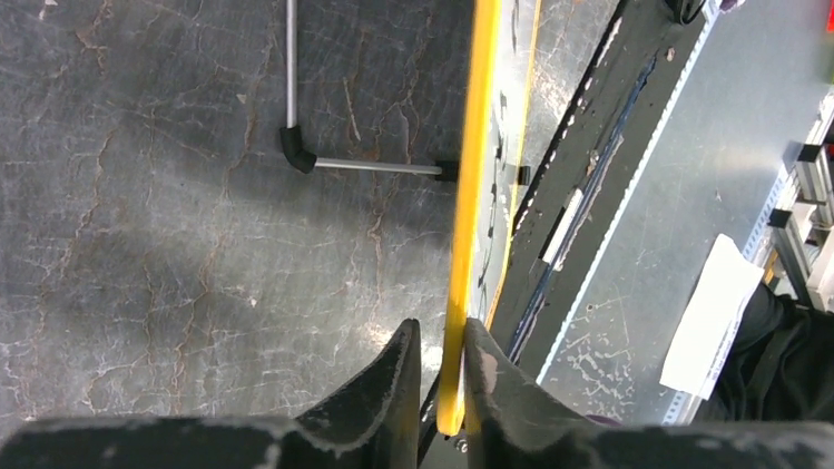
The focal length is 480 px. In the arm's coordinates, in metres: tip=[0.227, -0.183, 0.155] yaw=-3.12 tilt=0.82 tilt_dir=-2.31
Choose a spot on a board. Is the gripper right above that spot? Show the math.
Board: pixel (497, 80)
Going straight down, the gripper lands at: (280, 233)
Error right in the picture ≈ 0.014 m
Error up in the picture ≈ 0.072 m
Picture right, in the arm's axes = (cos(yaw), sin(yaw)) = (cos(-3.12), sin(-3.12)) = (-1.000, -0.022)
Picture up, in the arm's axes = (-sin(yaw), cos(yaw)) = (0.022, -1.000)
Move = error right · picture right + error up · picture up = 0.014 · (-1.000, -0.022) + 0.072 · (0.022, -1.000) = (-0.012, -0.072) m
Target = tip + move = (0.227, -0.183) + (-0.012, -0.072) = (0.215, -0.255) m
Distance to move = √((-0.012)² + (-0.072)²) = 0.073 m
Lined up (within 0.02 m)? 0.073 ≥ 0.02, so no
